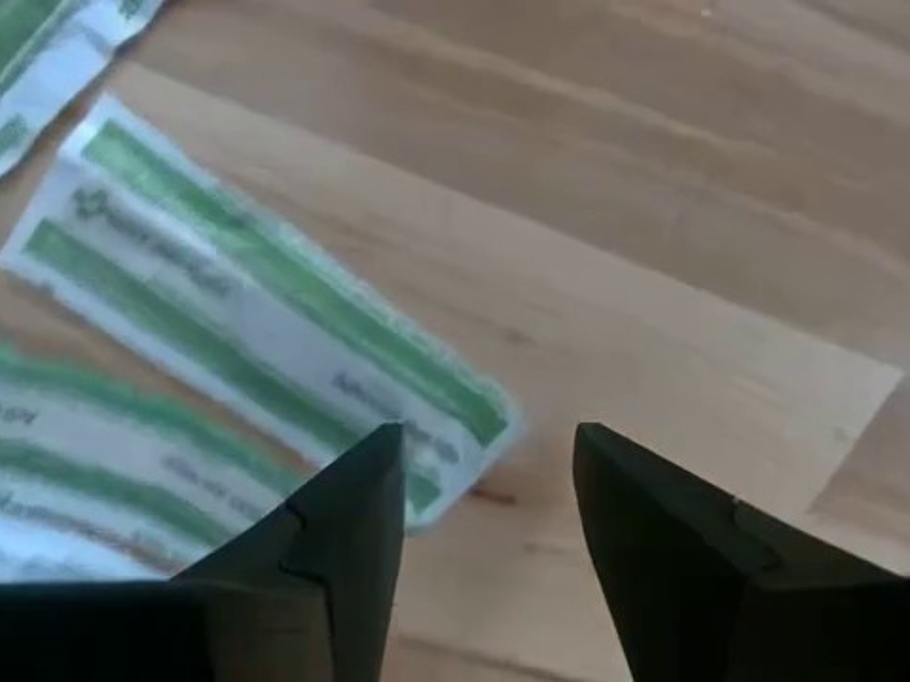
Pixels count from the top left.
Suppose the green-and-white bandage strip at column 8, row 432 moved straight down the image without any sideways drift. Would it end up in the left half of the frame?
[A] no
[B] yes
B

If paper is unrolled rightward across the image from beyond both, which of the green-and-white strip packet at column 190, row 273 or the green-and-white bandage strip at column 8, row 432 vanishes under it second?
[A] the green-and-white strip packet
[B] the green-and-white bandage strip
A

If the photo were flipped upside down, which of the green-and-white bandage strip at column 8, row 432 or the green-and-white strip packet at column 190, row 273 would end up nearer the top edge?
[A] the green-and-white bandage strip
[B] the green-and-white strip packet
A

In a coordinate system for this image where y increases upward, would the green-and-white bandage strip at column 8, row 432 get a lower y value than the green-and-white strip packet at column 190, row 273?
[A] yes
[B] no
A

